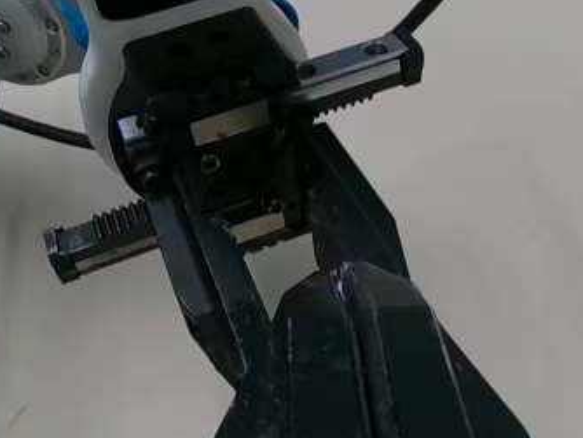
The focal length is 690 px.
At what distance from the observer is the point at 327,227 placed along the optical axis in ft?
0.499

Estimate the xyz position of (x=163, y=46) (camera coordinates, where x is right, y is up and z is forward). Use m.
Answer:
(-0.028, 0.038, 0.149)

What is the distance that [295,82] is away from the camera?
16.0 centimetres

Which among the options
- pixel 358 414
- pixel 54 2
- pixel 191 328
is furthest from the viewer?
pixel 54 2

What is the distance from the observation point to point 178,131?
0.152 meters

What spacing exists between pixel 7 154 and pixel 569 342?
0.282 metres

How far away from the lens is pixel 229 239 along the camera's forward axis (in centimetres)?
14.3

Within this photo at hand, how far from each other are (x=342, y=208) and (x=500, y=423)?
87mm

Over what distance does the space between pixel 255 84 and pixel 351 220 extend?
0.039 metres

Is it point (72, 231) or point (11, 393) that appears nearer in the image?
point (72, 231)

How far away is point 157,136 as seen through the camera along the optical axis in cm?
15.3

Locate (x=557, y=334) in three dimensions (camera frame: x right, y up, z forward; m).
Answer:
(0.098, -0.043, 0.253)

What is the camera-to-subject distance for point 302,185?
17.2 centimetres

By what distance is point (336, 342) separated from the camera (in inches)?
2.85

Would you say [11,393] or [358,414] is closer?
[358,414]

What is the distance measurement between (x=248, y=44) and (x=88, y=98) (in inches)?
1.62

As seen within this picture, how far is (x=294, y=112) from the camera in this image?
161 mm

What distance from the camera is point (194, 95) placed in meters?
0.155

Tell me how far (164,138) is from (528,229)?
0.182 metres

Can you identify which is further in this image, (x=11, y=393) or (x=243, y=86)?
(x=11, y=393)

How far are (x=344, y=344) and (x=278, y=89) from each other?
0.316ft

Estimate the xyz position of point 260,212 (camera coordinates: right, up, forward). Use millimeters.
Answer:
(-8, 2, 176)

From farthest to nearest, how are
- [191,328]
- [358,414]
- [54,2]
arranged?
1. [54,2]
2. [191,328]
3. [358,414]
